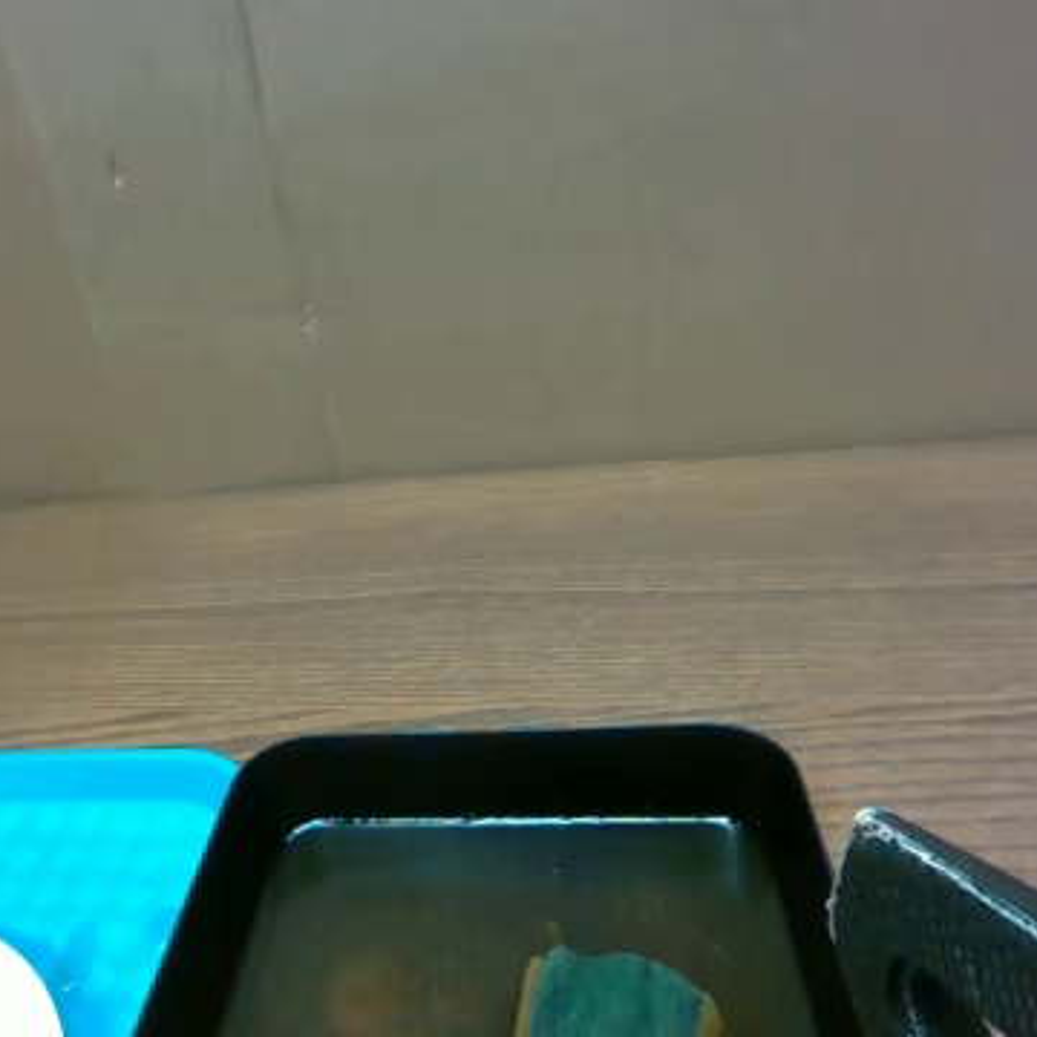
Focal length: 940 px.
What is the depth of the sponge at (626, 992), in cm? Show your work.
Physical size ≈ 5.1 cm
Edge pixels: (522, 992), (704, 992)
Apparent size = 704 - 522 = 182 px
Distance from the camera = focal length · physical size / apparent size = 940 · 5.1 / 182 = 26.3 cm
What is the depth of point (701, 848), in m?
0.31
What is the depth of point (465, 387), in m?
0.60
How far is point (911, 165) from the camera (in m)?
0.50
